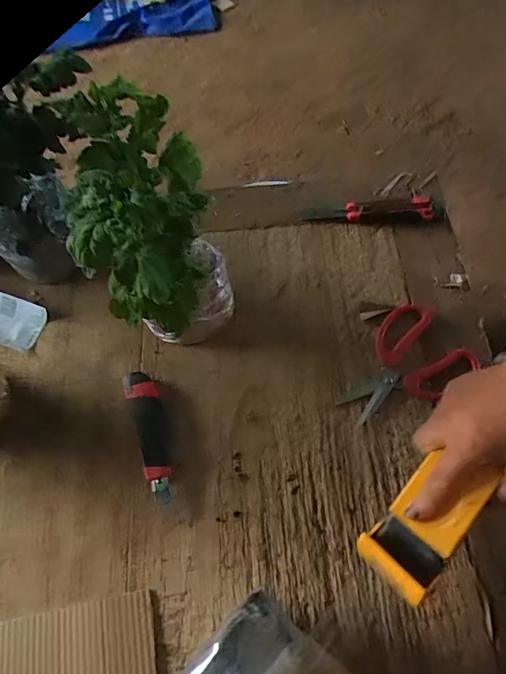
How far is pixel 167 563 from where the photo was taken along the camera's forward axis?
520 mm

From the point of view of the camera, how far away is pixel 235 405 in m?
0.60

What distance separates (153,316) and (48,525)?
10.81 inches

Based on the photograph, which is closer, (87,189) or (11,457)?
(87,189)

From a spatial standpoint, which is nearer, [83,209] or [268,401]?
[83,209]

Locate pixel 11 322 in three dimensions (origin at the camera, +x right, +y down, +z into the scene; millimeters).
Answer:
(-329, -20, 645)

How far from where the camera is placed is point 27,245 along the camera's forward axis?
0.59 metres

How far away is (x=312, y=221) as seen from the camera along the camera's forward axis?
71.2 centimetres

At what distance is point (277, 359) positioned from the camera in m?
0.63

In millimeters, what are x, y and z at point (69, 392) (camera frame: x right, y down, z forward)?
(-235, 71, 605)

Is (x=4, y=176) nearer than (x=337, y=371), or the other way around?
(x=4, y=176)

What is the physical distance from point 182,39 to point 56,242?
1.64 metres

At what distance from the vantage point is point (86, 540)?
527 mm

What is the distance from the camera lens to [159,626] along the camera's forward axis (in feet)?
1.63

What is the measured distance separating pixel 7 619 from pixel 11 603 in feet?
0.05

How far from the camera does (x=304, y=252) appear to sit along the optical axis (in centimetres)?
69.8

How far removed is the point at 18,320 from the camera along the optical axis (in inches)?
25.23

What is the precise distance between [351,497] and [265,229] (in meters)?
0.40

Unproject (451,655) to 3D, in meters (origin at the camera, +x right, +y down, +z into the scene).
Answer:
(0.204, 0.329, 0.488)

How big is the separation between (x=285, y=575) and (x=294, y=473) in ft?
0.36

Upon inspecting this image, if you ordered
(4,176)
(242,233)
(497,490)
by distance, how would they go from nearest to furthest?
(497,490) < (4,176) < (242,233)

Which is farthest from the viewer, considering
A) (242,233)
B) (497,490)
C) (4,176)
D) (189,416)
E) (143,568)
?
(242,233)

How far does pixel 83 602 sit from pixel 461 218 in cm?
157.9
